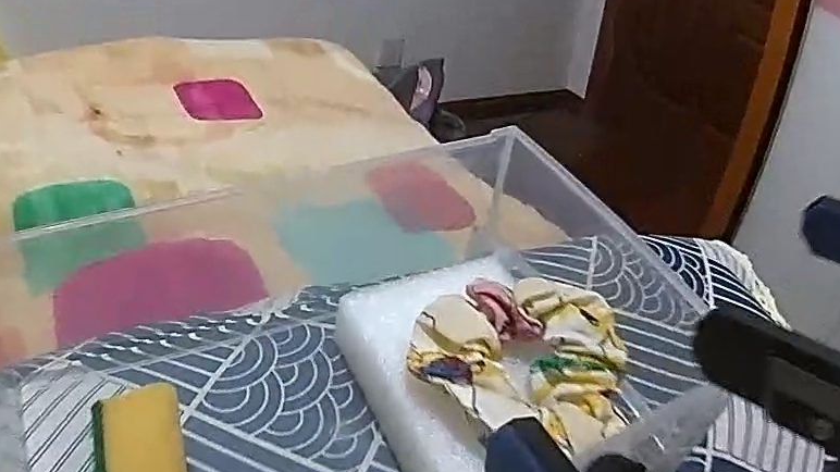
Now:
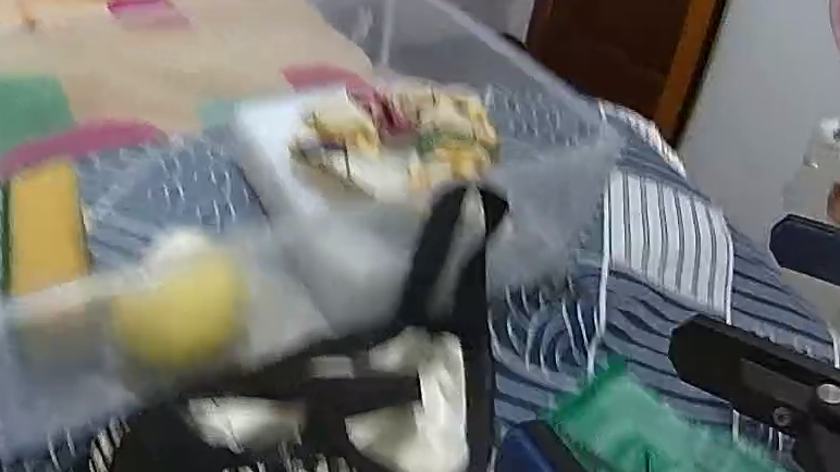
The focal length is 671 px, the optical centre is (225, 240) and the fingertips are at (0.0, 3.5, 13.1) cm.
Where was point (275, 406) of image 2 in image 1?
out of view
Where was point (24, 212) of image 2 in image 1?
[120, 443]
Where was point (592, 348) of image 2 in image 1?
out of view
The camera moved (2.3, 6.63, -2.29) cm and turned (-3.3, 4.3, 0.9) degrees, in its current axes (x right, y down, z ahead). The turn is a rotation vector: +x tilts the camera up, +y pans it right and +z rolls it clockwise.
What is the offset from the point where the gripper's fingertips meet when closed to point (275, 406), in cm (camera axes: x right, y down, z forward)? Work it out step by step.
In image 1: out of view, so can't triangulate
Depth ~ 15.1 cm
Right of the camera = (x - centre x) * depth / focal length = (275 - 225) * 15.1 / 671 = 1.1 cm
Down from the camera = (y - centre y) * depth / focal length = (406 - 240) * 15.1 / 671 = 3.7 cm
Offset = (right, down, depth) - fingertips = (1.1, 3.7, 15.1) - (0.0, 3.5, 13.1) = (1.1, 0.2, 2.0) cm
Between the fingers? no
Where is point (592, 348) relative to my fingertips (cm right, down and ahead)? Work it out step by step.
In image 1: out of view, so can't triangulate
Depth ~ 24.0 cm
Right of the camera ~ 14.9 cm
Down from the camera ~ 4.4 cm
Offset = (right, down, depth) - fingertips = (14.9, 4.4, 24.0) - (0.0, 3.5, 13.1) = (14.9, 0.9, 10.9) cm
Between the fingers? no
